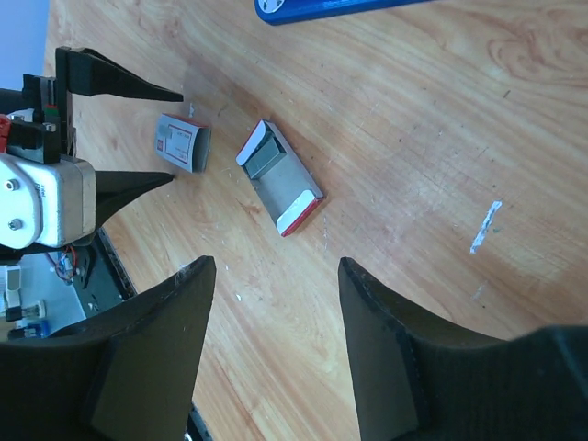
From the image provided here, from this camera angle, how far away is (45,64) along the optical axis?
63.1 cm

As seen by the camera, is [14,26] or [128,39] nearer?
[128,39]

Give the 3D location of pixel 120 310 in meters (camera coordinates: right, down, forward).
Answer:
(-0.043, 0.023, 0.089)

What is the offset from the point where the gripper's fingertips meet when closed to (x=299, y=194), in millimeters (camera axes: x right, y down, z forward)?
(12, -34, 74)

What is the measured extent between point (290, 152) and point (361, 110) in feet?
0.178

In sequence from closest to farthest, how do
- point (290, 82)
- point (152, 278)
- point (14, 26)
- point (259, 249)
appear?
point (290, 82)
point (259, 249)
point (152, 278)
point (14, 26)

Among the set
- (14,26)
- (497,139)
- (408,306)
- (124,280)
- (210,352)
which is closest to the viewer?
(408,306)

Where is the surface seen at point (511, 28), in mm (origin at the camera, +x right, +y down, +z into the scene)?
(92, -79, 147)

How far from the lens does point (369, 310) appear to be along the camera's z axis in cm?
9.2

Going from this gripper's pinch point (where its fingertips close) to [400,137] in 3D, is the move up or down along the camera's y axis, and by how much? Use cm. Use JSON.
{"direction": "up", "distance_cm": 6.1}

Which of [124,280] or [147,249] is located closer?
[147,249]

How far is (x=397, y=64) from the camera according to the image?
0.182m

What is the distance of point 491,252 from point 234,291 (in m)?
0.190

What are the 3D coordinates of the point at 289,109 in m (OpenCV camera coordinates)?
(-0.001, -0.071, 0.235)

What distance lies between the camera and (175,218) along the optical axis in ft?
1.123

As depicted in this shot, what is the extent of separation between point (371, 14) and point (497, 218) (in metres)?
0.124

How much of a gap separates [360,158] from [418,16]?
0.245 feet

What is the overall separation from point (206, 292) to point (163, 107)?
269 mm

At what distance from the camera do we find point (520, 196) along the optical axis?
0.148m

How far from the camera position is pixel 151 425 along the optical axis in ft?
0.271

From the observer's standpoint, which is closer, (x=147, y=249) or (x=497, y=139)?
(x=497, y=139)

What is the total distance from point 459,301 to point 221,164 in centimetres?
19.9

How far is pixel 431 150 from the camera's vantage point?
0.173m

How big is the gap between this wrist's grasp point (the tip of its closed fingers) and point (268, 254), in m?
0.108

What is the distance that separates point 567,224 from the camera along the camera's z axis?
138mm

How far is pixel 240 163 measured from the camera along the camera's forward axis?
0.837ft

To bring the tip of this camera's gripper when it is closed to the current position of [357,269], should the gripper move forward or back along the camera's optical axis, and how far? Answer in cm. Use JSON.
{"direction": "back", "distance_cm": 2.4}
